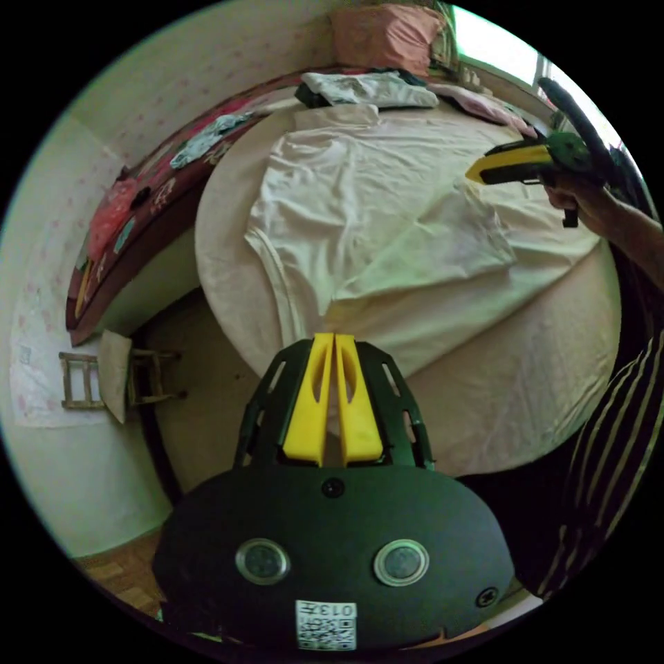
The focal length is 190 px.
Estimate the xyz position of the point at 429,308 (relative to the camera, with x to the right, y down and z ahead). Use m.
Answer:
(0.089, -0.026, 0.169)

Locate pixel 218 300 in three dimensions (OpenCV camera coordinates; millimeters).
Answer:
(-143, -43, 210)

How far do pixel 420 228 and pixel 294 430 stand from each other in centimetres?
22.4

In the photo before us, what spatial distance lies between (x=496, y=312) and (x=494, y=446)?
142 mm

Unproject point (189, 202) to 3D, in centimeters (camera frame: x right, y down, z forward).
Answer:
(-47.1, -43.3, 43.1)

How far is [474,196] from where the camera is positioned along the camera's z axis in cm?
18.3

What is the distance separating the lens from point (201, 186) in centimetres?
40.5

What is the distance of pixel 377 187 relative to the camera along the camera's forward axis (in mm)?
202

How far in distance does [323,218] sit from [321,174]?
0.092 meters

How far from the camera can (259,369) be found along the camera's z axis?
191 millimetres

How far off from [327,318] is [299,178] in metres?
0.216

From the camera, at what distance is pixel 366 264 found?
7.32 inches

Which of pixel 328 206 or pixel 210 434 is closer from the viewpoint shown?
pixel 328 206

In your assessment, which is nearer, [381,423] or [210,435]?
[381,423]

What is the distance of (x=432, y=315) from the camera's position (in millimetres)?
168

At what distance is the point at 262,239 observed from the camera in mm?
206

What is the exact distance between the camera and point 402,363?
0.545ft

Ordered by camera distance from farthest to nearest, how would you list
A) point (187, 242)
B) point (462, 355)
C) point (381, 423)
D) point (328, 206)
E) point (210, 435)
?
point (210, 435) > point (187, 242) > point (328, 206) > point (462, 355) > point (381, 423)

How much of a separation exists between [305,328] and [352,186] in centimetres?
19.2

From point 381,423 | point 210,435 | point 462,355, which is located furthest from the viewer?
point 210,435

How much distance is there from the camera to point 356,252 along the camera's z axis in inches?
7.46

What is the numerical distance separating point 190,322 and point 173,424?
2.418 ft
